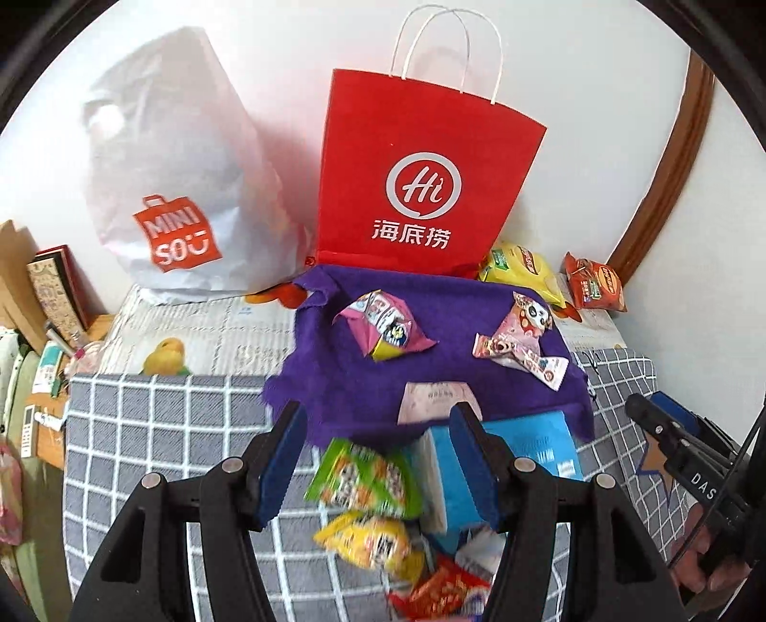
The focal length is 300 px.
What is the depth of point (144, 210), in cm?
21.0
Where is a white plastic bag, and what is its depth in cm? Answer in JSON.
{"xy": [176, 191], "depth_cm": 20.2}
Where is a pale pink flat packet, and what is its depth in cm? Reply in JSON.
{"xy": [435, 399], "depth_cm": 26.8}
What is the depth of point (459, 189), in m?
0.295
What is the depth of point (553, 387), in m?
0.309
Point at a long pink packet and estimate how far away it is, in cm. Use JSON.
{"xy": [521, 345], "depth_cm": 33.9}
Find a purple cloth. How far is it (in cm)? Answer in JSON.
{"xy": [431, 311], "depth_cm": 38.2}
